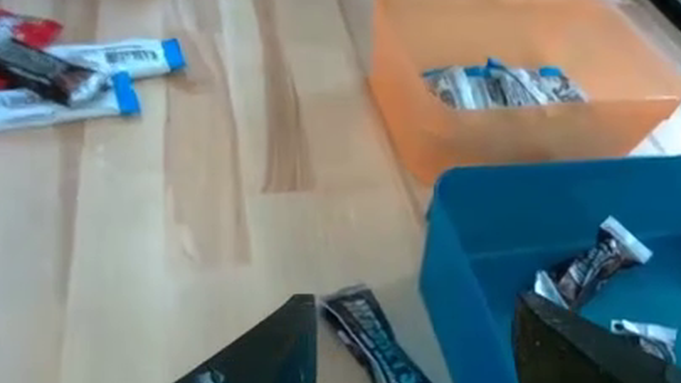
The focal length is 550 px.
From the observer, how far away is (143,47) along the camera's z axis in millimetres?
380

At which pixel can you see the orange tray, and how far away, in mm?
(525,91), 387 mm

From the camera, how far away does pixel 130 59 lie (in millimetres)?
371

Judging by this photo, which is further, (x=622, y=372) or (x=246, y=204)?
(x=246, y=204)

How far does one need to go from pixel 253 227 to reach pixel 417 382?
124 millimetres

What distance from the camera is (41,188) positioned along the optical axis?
11.91 inches

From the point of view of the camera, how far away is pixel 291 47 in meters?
0.42

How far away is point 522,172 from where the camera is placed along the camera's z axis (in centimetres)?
26.8

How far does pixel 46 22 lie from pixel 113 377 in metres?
0.27

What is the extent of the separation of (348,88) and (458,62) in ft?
0.31

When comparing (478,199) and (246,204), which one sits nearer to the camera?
(478,199)

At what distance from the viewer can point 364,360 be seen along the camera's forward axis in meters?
0.25

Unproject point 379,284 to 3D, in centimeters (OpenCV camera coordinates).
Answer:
(2.1, 4.9, 28.8)

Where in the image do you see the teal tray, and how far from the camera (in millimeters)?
(668,326), 292 millimeters

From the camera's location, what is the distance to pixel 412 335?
10.61 inches

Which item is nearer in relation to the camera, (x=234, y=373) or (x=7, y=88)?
(x=234, y=373)

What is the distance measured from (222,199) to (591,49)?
0.30 m

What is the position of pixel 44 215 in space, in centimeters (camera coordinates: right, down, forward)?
(-15.1, 1.3, 29.1)

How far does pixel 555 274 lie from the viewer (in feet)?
0.96

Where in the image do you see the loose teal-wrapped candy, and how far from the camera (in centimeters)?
(387, 367), 23.5 centimeters
